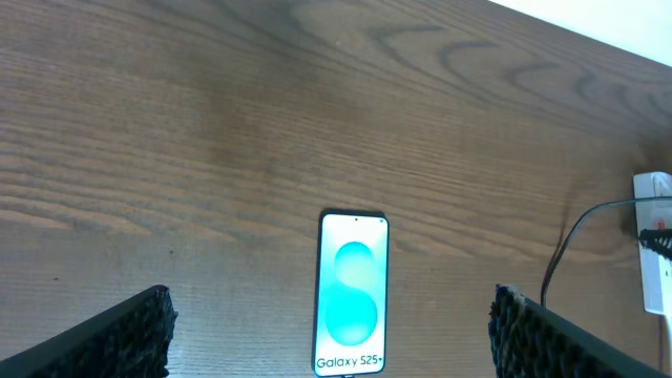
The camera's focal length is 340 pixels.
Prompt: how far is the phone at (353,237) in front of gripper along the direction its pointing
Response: 22.1 cm.

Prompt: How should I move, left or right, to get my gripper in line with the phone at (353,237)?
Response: Right.

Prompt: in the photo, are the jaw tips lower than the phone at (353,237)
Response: Yes.

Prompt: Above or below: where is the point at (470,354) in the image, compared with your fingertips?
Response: Below.

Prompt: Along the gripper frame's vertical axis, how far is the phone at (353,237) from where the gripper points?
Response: 12.6 cm down.

